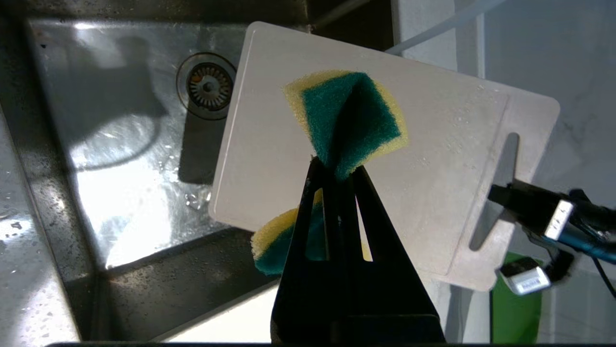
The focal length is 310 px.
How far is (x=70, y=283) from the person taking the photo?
313 millimetres

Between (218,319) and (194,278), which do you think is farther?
(194,278)

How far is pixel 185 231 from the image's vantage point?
0.54m

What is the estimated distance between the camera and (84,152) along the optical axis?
45.7cm

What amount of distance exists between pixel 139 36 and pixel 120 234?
0.31 m

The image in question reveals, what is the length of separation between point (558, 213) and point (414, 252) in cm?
15.4

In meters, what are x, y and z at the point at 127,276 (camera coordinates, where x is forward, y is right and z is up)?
(0.474, -0.276, -0.149)

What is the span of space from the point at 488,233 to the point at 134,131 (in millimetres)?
521

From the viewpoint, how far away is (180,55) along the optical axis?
0.52m

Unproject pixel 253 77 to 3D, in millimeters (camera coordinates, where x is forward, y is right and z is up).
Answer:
(357, -63, 114)

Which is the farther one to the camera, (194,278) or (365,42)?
(365,42)

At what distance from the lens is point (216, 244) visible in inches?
21.28

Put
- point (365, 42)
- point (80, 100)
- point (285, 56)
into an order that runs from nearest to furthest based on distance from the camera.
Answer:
point (285, 56) → point (80, 100) → point (365, 42)

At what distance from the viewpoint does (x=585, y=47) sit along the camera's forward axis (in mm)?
477

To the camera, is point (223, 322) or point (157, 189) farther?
point (157, 189)

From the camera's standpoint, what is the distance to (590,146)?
508 millimetres

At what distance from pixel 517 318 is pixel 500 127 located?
789 mm

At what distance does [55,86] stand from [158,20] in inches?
6.95

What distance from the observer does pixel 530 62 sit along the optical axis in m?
0.53

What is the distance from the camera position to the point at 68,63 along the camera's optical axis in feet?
1.43

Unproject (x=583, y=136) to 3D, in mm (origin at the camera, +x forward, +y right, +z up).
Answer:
(511, 449, 68)

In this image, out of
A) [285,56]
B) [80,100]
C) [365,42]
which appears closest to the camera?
[285,56]

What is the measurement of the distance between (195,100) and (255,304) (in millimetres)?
351
